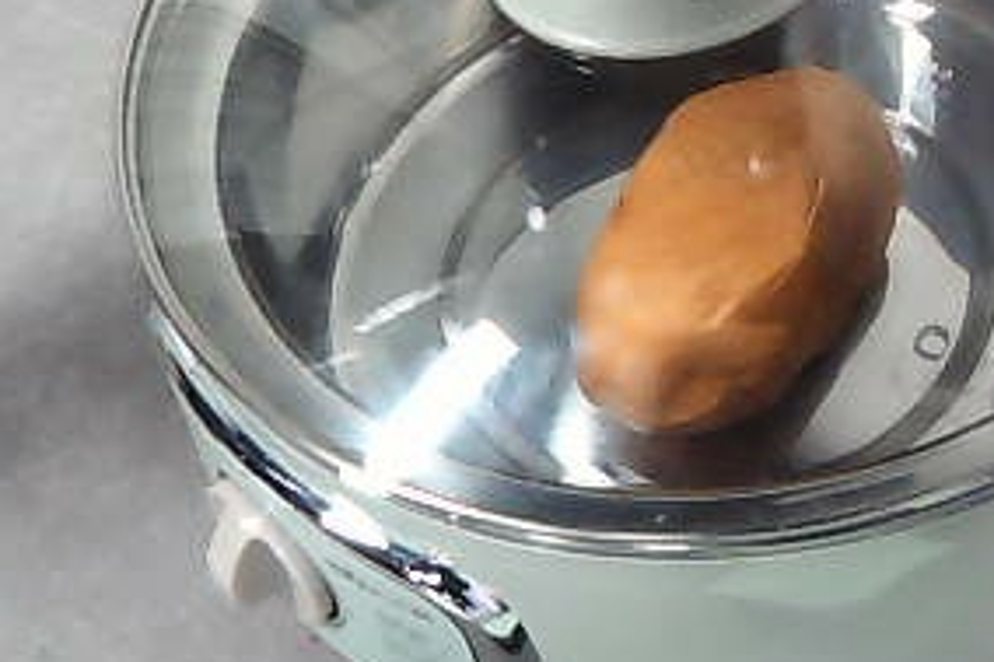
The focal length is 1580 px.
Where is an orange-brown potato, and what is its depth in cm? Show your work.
Location: (736, 260)
Opposite edges: (627, 418), (850, 83)
Span in the image = sqrt((850 - 627)^2 + (418 - 83)^2) = 402 px
Physical span: about 8.9 cm
Depth = focal length * physical span / span in the image = 1580 * 8.9 / 402 = 35.0 cm
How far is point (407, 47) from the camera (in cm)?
41.9
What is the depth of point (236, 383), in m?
0.317
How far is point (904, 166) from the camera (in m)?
0.398
